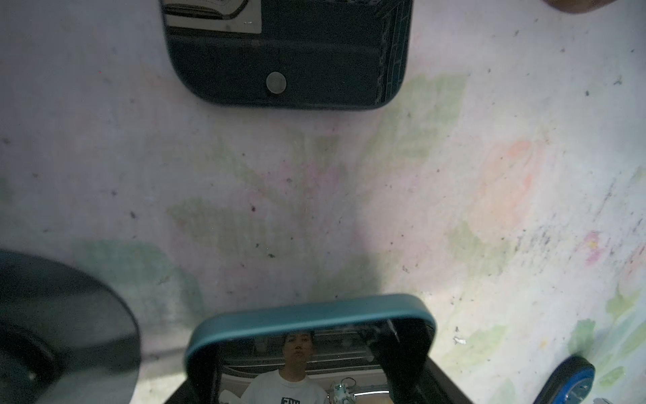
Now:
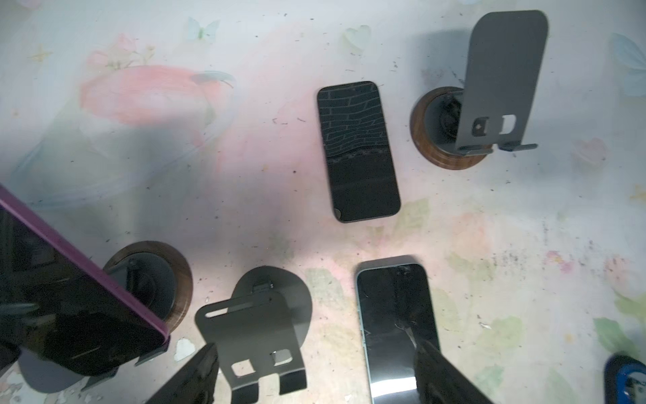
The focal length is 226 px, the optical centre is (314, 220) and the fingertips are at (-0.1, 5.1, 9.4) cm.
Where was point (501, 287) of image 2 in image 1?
[505, 285]
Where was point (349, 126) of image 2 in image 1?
out of view
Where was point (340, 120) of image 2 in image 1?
out of view
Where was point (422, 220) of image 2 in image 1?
[434, 138]
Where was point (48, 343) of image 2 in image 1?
out of view
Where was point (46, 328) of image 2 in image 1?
out of view
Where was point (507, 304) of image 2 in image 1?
[500, 310]
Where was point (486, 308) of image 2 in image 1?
[472, 317]
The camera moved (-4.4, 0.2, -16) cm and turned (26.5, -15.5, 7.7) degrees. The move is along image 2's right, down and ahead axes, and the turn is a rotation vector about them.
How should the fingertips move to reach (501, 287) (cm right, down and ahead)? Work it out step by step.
Match in image 1: (505, 285)
Lens distortion: small
With the camera's turn undone = (505, 285) rotated by (-26.5, 15.5, -7.7) degrees = (783, 438)
Shift in x = 783 − 501 = 282 px
Pixels from centre = 783 − 314 = 469 px
Depth = (focal length × move right − pixels from centre × move ahead) ÷ shift = (226 × (-4.4) − 469 × (-16)) ÷ 282 = (-994.4 − (-7504)) ÷ 282 = 6509.6 ÷ 282 = 23.1 cm
Right of the camera ≈ 19.2 cm
Down from the camera ≈ 6.3 cm
Offset = (right, down, depth) − fingertips = (19.2, 6.3, 23.1) − (-0.1, 5.1, 9.4) = (19.3, 1.2, 13.7) cm
If I closed now, would that point be between the fingertips? no
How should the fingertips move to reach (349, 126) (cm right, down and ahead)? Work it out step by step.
Match in image 1: out of view, so can't triangulate
Depth ≈ 25.2 cm
Right of the camera ≈ 3.9 cm
Down from the camera ≈ -9.8 cm
Offset = (right, down, depth) − fingertips = (3.9, -9.8, 25.2) − (-0.1, 5.1, 9.4) = (4.0, -14.9, 15.8) cm
If I closed now, would that point be between the fingertips? no
